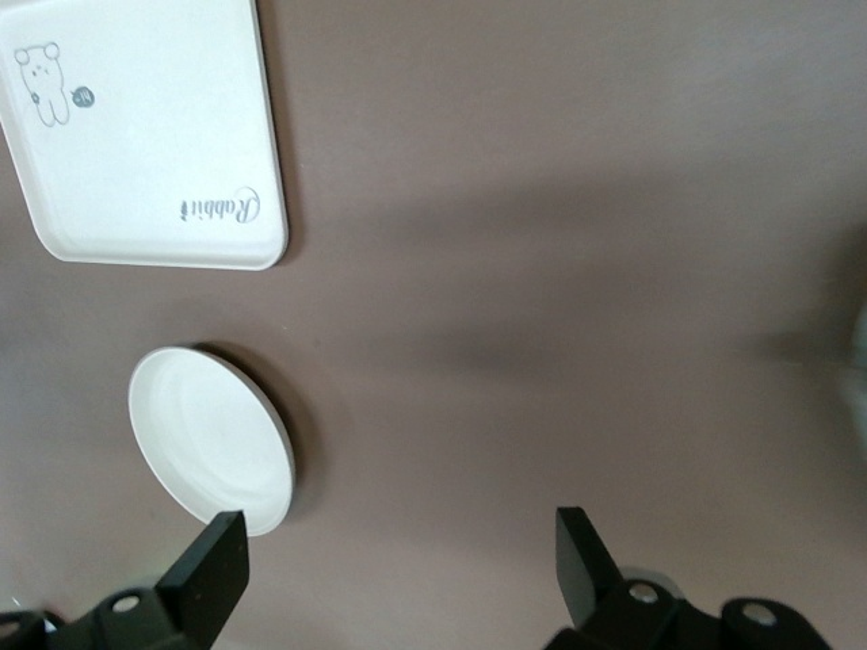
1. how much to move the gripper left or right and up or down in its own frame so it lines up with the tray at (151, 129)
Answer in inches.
8.5 inches left / 7.4 inches up
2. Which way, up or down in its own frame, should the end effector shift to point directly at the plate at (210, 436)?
Down
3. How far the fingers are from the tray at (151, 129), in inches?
15.7 inches
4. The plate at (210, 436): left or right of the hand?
Left
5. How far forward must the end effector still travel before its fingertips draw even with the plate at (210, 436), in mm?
349 millimetres
